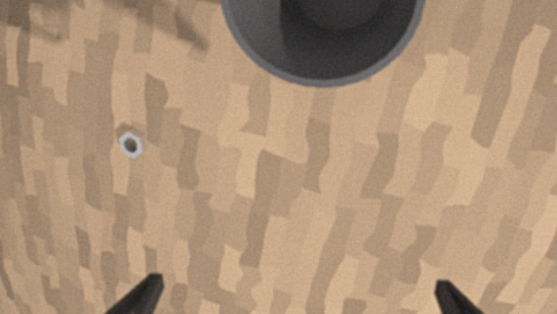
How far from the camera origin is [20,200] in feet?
1.070

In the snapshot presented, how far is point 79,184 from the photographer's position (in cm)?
30.1

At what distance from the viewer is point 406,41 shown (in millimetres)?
142

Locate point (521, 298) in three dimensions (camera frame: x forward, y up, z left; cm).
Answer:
(25.5, -9.9, -16.6)

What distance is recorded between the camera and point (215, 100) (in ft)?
0.820

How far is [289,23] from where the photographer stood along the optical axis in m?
0.195

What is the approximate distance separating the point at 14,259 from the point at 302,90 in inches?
12.93

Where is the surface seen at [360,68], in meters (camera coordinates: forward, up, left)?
(0.154, 0.032, -0.030)

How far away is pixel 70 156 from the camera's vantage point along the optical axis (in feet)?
0.960

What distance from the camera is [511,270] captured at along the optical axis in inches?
9.79

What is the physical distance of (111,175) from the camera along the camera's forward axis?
289 millimetres

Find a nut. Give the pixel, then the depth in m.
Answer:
(127, 144), 0.271 m
